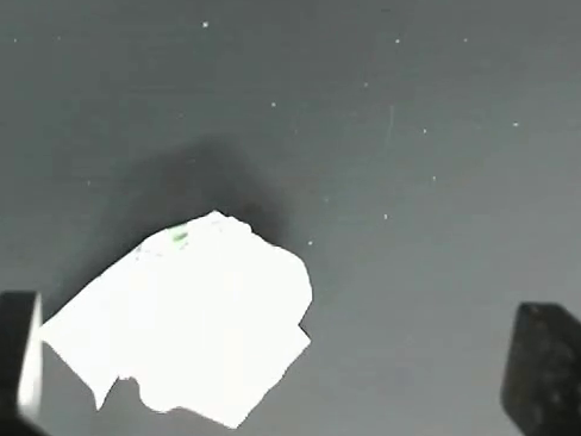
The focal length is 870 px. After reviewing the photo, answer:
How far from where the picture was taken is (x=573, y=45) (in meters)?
0.499

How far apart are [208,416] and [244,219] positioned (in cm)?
15.4

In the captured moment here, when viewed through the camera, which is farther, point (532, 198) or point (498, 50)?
point (532, 198)

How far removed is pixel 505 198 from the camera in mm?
544

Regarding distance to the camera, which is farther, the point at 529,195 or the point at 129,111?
the point at 529,195

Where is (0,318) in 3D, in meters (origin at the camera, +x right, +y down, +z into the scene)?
(-0.048, 0.017, 0.138)

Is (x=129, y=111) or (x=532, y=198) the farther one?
(x=532, y=198)

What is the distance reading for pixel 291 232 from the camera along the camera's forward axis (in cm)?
53.0

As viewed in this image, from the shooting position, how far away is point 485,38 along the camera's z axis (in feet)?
1.595

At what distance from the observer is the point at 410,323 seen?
0.584 meters

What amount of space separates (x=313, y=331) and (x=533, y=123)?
180mm

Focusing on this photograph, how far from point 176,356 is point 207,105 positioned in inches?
6.66

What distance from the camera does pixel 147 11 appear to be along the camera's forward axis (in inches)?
17.42

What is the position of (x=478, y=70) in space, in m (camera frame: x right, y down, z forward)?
(0.096, -0.078, 0.496)

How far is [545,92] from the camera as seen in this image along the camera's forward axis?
511 millimetres

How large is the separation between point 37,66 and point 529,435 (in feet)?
1.153

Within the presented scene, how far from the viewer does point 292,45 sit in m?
0.468

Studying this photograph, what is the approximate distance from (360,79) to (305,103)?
1.22 inches

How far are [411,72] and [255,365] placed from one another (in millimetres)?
210

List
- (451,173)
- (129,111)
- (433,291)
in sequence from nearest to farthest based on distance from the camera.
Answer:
1. (129,111)
2. (451,173)
3. (433,291)

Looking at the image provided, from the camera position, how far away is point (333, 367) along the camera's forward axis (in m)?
0.594

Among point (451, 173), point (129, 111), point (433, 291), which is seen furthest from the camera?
point (433, 291)

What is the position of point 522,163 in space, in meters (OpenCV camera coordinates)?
(0.127, -0.031, 0.533)
